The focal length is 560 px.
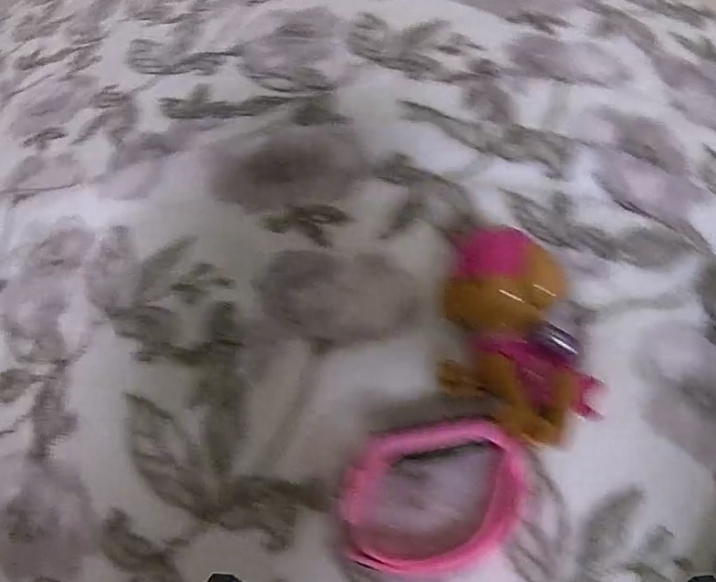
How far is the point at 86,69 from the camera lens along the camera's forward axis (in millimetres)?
350

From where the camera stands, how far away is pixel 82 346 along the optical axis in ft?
0.78

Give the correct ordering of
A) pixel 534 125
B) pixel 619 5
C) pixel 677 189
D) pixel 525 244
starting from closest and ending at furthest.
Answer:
pixel 525 244 < pixel 677 189 < pixel 534 125 < pixel 619 5

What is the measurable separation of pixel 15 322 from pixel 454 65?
26.3 cm

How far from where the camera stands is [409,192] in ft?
0.81

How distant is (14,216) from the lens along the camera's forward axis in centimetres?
28.9

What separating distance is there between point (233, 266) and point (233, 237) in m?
0.02

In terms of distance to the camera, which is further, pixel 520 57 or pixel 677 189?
pixel 520 57

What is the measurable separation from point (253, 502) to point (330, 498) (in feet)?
0.10

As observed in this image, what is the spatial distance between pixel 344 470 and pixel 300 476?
1.7 cm

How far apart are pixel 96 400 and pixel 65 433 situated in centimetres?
2.1

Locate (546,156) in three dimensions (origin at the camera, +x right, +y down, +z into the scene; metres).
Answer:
(0.084, -0.066, 0.246)

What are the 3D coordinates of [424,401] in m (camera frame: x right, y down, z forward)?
(0.024, 0.041, 0.203)

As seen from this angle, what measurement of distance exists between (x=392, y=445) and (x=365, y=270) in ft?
0.26

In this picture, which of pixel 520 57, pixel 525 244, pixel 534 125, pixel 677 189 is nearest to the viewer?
pixel 525 244

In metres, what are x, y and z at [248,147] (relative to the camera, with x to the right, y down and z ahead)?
(-0.056, -0.074, 0.274)

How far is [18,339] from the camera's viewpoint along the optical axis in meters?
0.25

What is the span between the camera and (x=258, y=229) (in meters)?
0.25

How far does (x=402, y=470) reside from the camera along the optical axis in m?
0.19

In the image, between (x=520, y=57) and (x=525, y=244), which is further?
(x=520, y=57)

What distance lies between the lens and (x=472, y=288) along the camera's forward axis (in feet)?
0.63

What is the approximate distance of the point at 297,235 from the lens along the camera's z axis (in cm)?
24.7

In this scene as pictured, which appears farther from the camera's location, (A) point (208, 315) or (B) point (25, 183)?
(B) point (25, 183)
